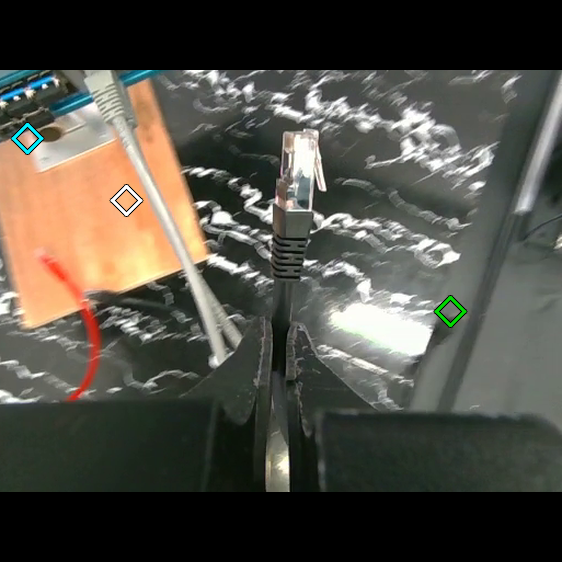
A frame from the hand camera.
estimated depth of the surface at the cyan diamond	51.3 centimetres
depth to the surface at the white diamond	48.6 centimetres
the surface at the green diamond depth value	44.1 centimetres
